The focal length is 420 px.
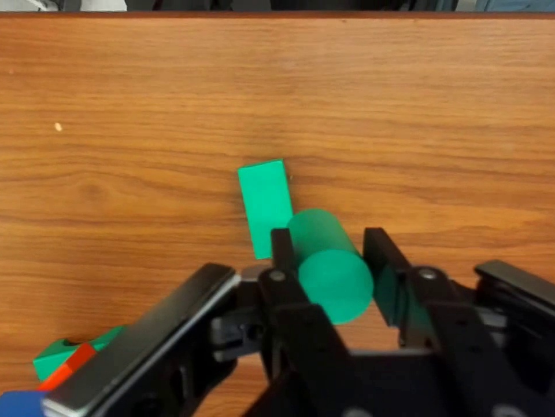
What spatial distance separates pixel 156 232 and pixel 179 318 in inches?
8.22

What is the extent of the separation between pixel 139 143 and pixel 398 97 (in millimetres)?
177

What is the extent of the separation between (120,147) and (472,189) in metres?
0.24

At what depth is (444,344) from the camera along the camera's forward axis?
92 millimetres

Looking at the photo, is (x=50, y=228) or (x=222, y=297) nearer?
(x=222, y=297)

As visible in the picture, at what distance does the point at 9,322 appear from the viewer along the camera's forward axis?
322 millimetres

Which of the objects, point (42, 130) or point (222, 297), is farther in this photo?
point (42, 130)

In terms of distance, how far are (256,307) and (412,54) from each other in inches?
8.58

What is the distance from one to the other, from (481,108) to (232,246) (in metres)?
0.19

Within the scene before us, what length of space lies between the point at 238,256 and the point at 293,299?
194 mm

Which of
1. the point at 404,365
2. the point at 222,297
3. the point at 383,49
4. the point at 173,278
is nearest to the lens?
the point at 404,365

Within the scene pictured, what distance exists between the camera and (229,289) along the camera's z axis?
11.8cm

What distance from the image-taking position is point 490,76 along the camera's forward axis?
10.75 inches

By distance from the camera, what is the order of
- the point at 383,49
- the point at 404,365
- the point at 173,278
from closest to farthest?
the point at 404,365
the point at 383,49
the point at 173,278

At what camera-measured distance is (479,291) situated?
126 millimetres

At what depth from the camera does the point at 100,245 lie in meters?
0.31

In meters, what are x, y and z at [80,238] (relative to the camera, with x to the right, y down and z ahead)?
(-0.145, 0.022, 0.306)

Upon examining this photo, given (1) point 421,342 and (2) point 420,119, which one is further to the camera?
(2) point 420,119

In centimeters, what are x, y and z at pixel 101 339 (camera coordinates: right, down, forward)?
(-13.2, 9.8, 31.3)

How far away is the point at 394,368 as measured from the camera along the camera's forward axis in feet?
0.30

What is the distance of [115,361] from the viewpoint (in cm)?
8.9

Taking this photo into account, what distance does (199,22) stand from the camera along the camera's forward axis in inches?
10.84

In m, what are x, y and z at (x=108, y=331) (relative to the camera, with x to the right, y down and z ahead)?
(-0.129, 0.094, 0.318)
